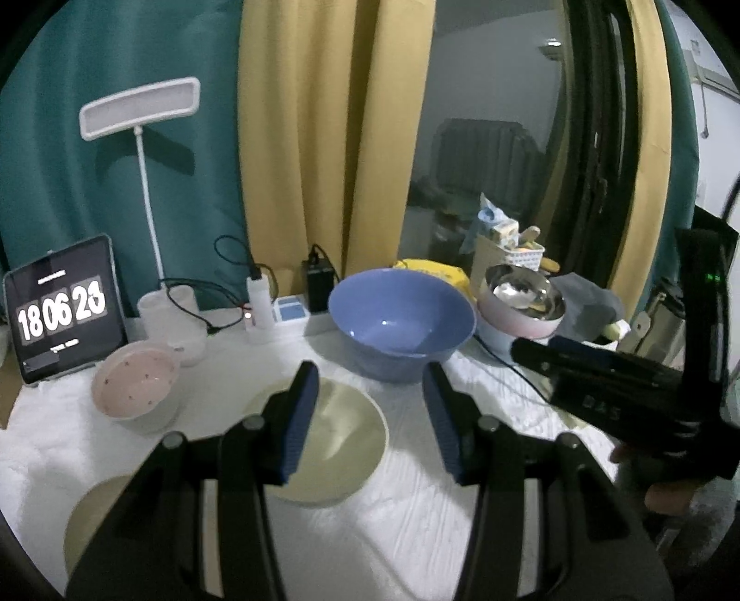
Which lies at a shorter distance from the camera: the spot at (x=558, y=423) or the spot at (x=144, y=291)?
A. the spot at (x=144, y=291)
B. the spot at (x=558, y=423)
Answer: B
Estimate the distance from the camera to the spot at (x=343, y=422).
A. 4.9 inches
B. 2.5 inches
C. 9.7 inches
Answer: C
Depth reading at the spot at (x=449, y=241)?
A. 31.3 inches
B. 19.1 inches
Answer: A
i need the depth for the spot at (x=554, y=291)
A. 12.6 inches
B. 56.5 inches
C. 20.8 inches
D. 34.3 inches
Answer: A
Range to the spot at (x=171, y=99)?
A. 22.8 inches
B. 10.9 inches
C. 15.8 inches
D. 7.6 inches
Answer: D
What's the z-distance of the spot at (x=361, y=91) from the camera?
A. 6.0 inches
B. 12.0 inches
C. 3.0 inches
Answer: B
